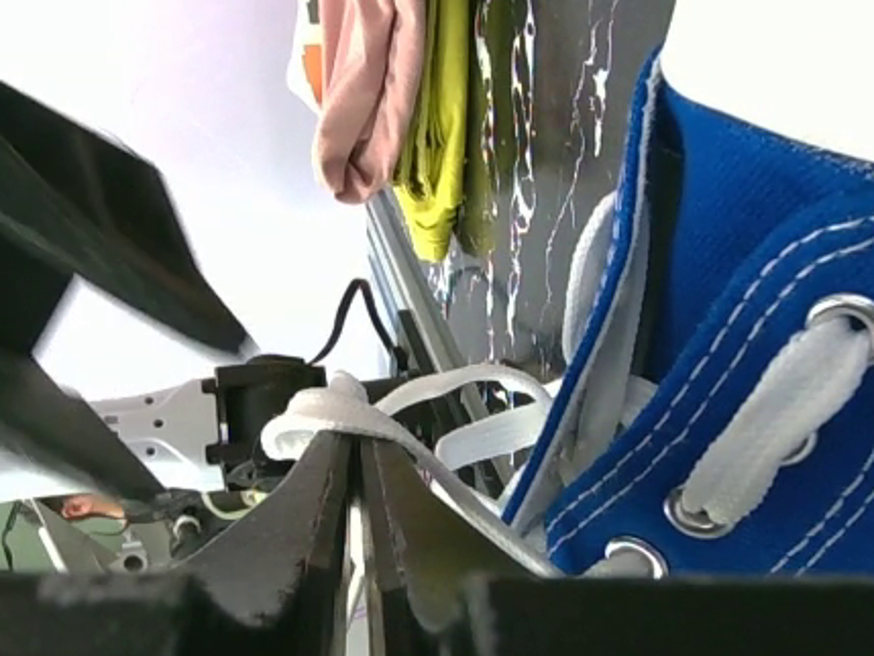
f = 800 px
Q1. Are my fingertips within 60 mm of the blue shoe at (779, 406)?
A1. No.

